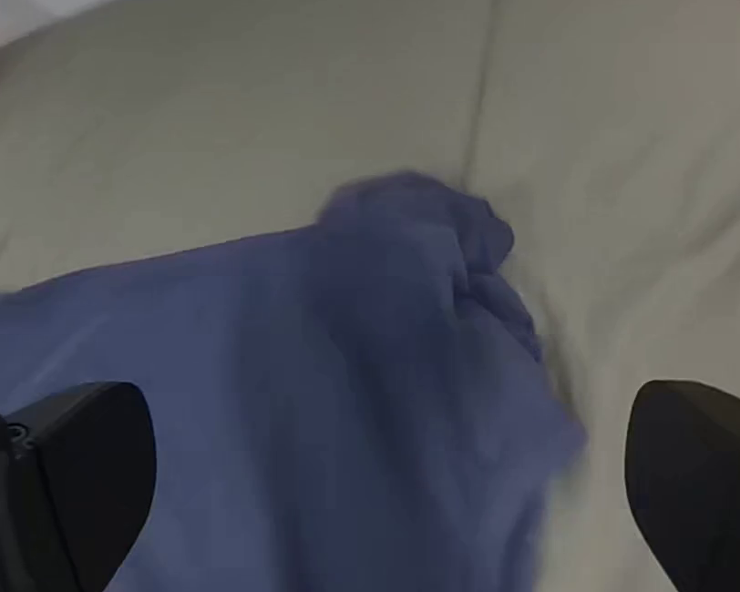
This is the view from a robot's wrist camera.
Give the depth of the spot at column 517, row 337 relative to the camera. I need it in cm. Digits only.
28.8

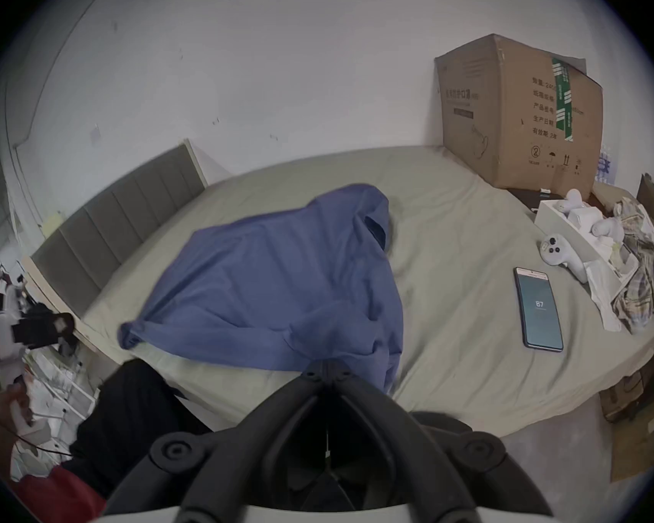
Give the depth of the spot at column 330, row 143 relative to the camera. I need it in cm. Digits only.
108.4

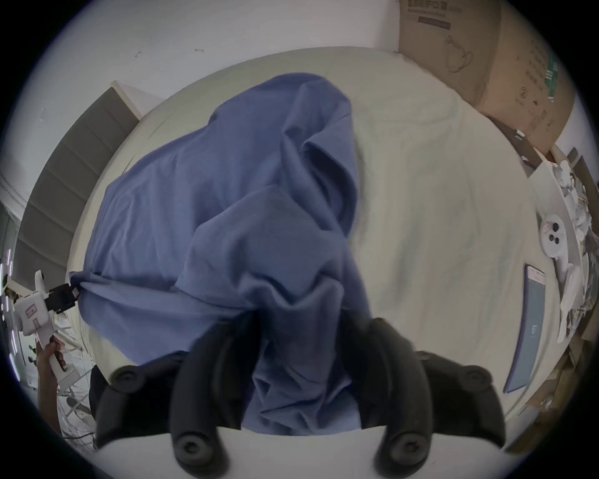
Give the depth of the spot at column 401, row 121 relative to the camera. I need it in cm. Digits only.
18.1

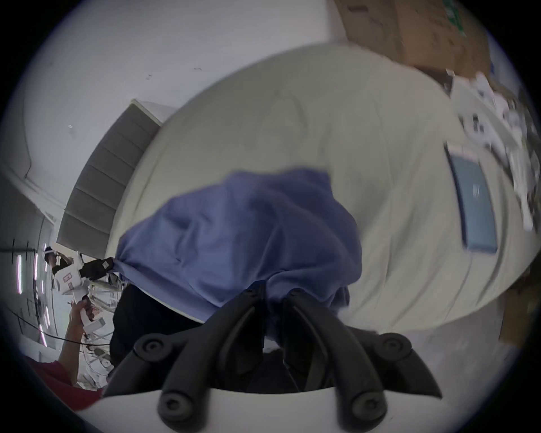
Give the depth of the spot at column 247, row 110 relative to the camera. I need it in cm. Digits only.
34.3

